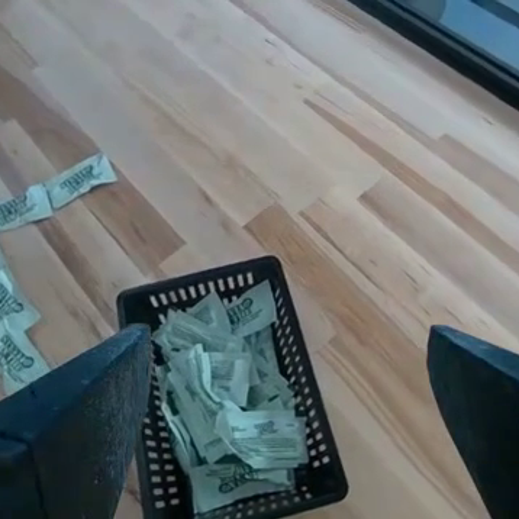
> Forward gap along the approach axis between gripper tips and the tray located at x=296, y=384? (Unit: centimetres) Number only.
15.6
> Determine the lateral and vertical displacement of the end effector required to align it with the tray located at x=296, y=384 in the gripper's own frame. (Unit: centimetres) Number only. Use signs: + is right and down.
1.7, 12.2
